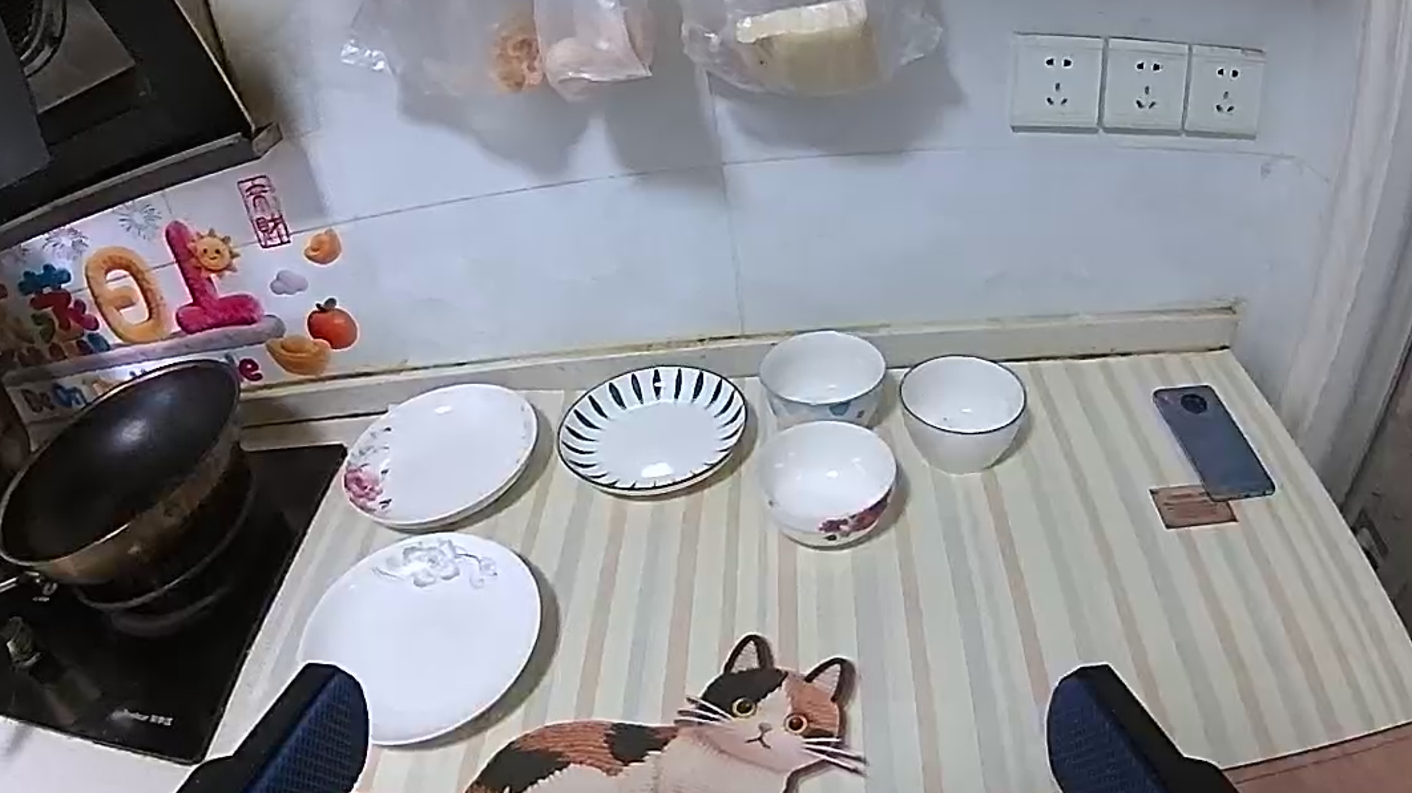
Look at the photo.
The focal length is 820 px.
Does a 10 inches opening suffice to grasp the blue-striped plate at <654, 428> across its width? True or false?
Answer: True
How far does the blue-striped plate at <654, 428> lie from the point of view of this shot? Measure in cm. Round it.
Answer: ~80 centimeters
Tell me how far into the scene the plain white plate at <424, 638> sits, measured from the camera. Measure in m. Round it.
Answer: ~0.63 meters
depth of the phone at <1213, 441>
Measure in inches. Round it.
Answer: ~27 inches
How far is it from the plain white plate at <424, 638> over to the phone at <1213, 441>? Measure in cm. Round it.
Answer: ~73 centimeters
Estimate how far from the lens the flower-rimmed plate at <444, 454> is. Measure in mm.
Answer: ~813 millimeters
